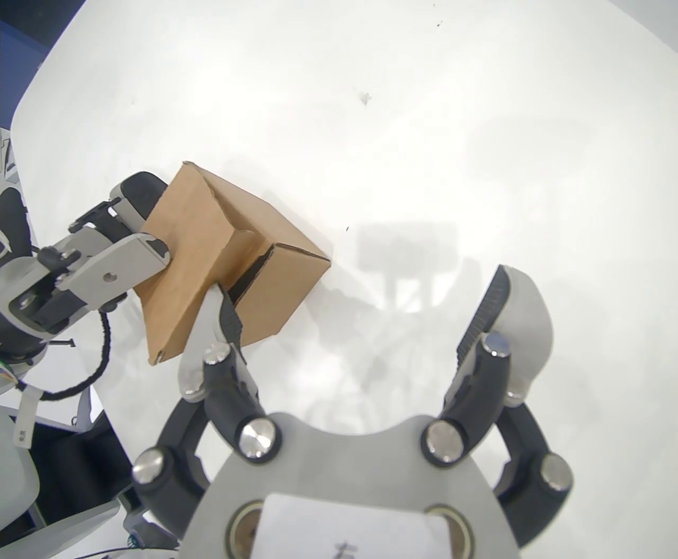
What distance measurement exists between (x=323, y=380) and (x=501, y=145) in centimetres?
21.1

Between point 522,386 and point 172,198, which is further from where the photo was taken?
point 172,198

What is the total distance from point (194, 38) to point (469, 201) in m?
0.330

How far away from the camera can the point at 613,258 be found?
151mm

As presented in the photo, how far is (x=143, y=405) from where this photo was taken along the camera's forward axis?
0.781 feet

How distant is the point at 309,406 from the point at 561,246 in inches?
8.22

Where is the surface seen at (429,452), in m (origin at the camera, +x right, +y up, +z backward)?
(0.018, -0.040, -0.054)

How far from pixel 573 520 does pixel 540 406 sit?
81 millimetres

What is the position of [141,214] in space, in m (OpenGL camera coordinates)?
(-0.166, 0.042, -0.195)

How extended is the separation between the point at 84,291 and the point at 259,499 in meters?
0.133

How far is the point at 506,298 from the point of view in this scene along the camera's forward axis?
0.268 ft

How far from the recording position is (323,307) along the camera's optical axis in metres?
0.196

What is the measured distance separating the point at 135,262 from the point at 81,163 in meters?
0.314

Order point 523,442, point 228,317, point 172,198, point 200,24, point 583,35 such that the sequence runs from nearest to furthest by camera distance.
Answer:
1. point 523,442
2. point 228,317
3. point 172,198
4. point 583,35
5. point 200,24

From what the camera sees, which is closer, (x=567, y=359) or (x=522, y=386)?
(x=522, y=386)

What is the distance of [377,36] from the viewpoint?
7.85 inches

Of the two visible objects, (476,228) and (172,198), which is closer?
(172,198)

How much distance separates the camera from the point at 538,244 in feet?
0.533

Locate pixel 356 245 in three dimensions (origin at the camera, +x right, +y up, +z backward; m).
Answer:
(0.008, 0.016, -0.193)

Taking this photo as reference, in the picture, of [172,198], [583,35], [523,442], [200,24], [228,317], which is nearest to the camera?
[523,442]

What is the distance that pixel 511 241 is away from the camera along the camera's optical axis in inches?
6.56

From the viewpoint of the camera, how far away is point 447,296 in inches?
6.87

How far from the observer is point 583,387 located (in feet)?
0.495
